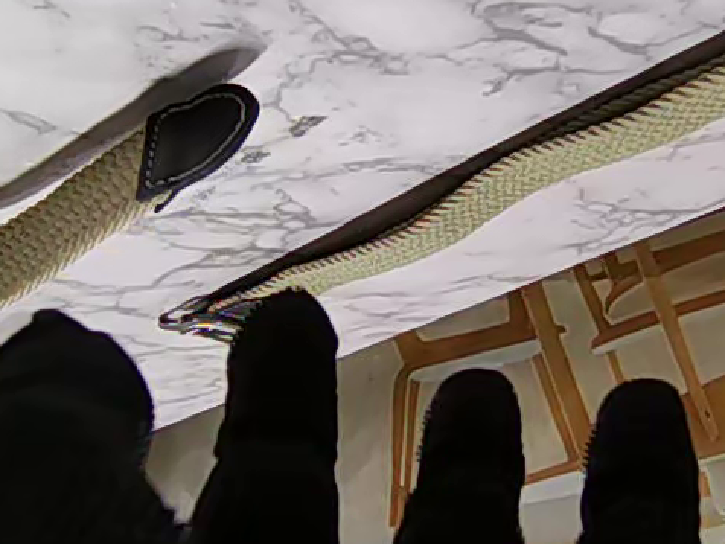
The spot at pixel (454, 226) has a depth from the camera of 34.7 centimetres.
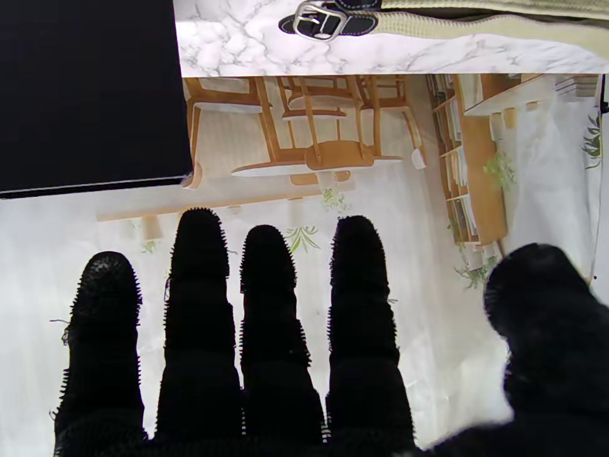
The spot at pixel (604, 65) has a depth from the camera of 63.7 centimetres.
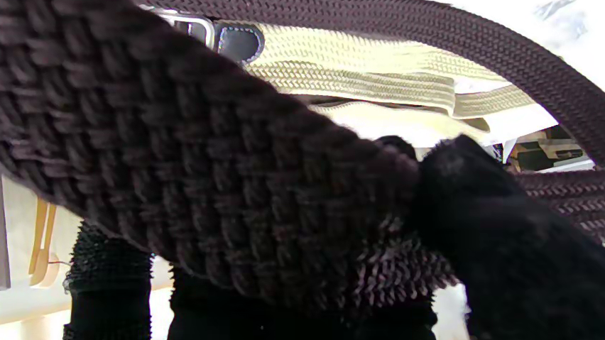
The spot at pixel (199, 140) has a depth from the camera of 7.2 centimetres.
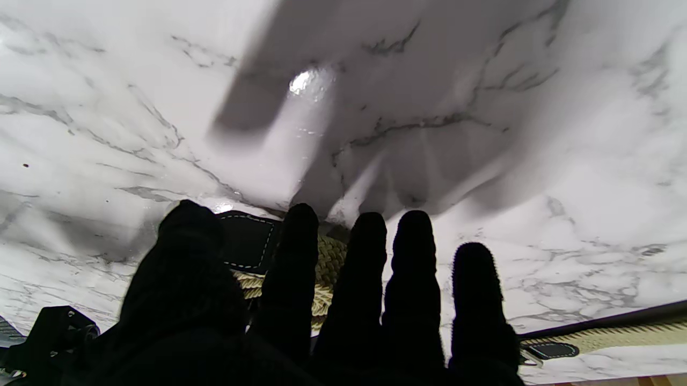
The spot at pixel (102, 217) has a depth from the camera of 19.6 centimetres.
